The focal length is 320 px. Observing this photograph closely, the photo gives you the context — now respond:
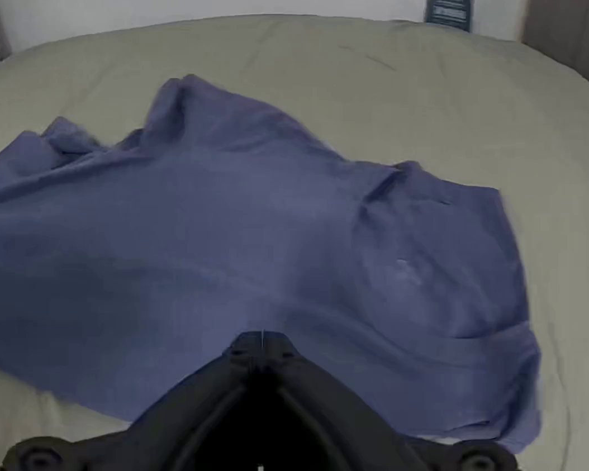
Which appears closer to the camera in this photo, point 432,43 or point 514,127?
point 514,127

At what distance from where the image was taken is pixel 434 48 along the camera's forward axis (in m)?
0.40

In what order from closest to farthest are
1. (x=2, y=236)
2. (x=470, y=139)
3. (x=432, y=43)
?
(x=2, y=236) → (x=470, y=139) → (x=432, y=43)

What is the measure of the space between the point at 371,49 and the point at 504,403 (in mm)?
452

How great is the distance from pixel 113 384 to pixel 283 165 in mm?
215

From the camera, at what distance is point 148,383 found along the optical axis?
0.17m

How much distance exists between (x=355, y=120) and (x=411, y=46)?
22.7 cm

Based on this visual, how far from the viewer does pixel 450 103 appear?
310 millimetres

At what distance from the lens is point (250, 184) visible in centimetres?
25.9

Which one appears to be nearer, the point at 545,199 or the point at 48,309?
the point at 48,309

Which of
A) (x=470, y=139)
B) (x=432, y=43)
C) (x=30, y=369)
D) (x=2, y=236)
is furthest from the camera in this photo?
(x=432, y=43)

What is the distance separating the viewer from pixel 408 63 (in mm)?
370

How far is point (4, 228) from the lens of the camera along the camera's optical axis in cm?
20.4

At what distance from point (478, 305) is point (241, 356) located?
0.17m

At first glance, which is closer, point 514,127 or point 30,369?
point 30,369

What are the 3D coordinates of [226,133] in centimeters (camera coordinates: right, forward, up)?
(-6.7, 29.9, 10.1)

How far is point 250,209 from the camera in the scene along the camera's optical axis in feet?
0.80

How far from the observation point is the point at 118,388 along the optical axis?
0.17 metres

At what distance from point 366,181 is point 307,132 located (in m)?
0.08

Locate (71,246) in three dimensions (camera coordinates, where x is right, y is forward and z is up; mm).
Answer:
(-174, 209, -14)

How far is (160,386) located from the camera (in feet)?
0.55

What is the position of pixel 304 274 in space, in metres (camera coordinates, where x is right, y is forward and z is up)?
(0.007, 0.213, -0.026)

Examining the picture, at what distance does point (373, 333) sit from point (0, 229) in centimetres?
31.4
